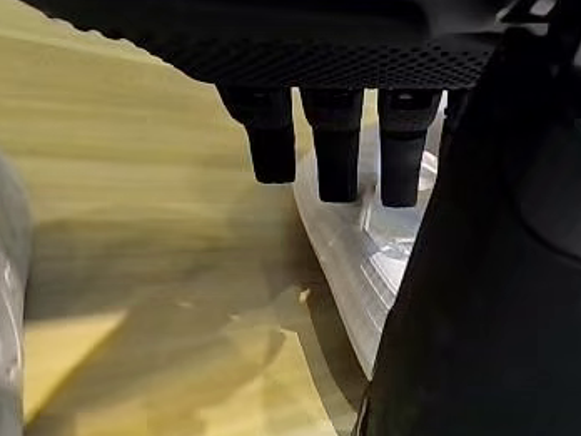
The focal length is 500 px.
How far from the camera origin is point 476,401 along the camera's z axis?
0.064 metres

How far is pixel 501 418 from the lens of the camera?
0.211 ft

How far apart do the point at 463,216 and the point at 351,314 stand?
11.7 cm

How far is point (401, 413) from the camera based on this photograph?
74 millimetres

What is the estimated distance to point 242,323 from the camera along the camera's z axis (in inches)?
6.74

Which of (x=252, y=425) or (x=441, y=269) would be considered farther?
(x=252, y=425)

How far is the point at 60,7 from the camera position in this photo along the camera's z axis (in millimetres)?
62

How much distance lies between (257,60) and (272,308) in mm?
113

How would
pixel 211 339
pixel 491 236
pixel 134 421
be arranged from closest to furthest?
pixel 491 236, pixel 134 421, pixel 211 339

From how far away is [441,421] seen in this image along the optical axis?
0.069m

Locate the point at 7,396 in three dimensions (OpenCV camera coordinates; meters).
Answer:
(-0.048, 0.031, 0.100)

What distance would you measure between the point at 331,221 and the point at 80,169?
0.115 meters

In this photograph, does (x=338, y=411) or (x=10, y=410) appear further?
(x=338, y=411)

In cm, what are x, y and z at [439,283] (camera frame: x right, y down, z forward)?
(1.9, 0.8, 6.3)

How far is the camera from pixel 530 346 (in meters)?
0.057

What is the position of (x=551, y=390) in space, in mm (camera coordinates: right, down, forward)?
(32, 21, 59)

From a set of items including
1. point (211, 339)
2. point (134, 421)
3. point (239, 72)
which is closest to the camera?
point (239, 72)

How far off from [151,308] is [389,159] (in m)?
0.089

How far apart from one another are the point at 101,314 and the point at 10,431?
0.212ft

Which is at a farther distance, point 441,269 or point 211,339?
point 211,339

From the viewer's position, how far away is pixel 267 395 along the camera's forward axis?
15.0 centimetres

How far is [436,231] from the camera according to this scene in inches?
2.54
